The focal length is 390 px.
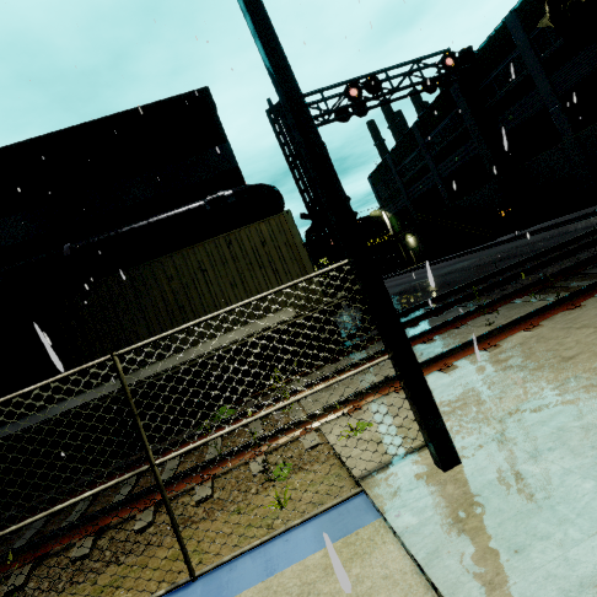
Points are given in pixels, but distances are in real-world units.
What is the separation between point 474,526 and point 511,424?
53.7 inches

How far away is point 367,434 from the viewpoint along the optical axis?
4.93m

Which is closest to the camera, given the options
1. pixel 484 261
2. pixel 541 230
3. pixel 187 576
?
pixel 187 576

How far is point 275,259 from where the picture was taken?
33.6 feet

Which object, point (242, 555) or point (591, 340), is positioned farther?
point (591, 340)

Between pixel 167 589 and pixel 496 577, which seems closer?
pixel 496 577

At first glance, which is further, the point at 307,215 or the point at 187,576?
the point at 307,215

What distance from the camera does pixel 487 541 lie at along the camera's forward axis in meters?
2.59

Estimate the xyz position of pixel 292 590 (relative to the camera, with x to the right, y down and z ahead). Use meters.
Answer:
(-0.05, 2.08, 3.04)

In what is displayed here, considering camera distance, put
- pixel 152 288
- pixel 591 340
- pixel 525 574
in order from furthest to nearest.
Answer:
1. pixel 152 288
2. pixel 591 340
3. pixel 525 574

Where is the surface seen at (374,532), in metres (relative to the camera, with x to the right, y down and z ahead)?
(0.59, 1.82, 3.29)

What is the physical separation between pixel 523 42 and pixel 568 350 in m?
31.2

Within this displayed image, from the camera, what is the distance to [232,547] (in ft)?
12.2

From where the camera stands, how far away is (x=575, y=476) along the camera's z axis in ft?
9.23

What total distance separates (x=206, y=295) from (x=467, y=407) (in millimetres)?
6980

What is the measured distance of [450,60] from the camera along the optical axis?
47.2 feet

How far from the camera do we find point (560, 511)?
257cm

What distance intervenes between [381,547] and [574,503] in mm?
1333

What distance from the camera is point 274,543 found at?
12.2 feet

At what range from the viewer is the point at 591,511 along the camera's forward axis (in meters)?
2.48

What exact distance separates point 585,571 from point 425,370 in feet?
13.3

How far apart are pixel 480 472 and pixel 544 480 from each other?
488 mm

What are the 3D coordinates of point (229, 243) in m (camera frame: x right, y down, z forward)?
(-1.81, -1.46, 10.06)
